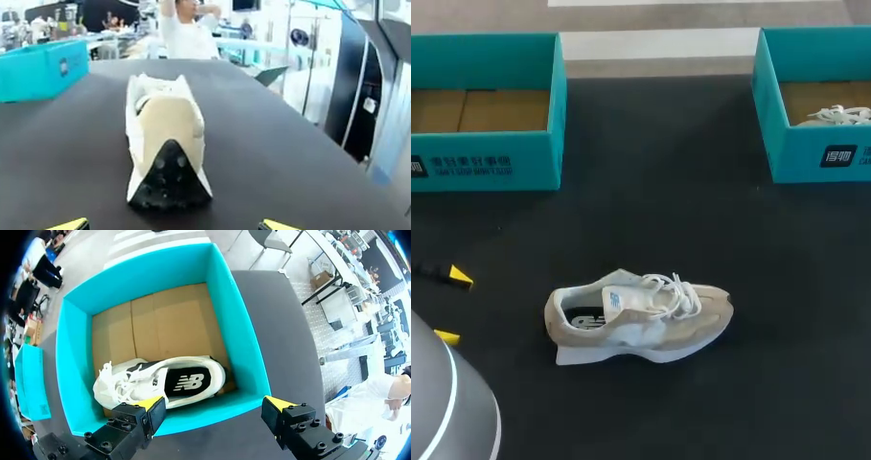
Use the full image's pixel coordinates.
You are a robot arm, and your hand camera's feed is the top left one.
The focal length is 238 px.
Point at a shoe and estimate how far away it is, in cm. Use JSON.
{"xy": [164, 134], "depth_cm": 21.1}
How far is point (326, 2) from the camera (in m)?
1.136
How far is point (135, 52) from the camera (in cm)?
334.7
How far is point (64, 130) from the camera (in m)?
0.418
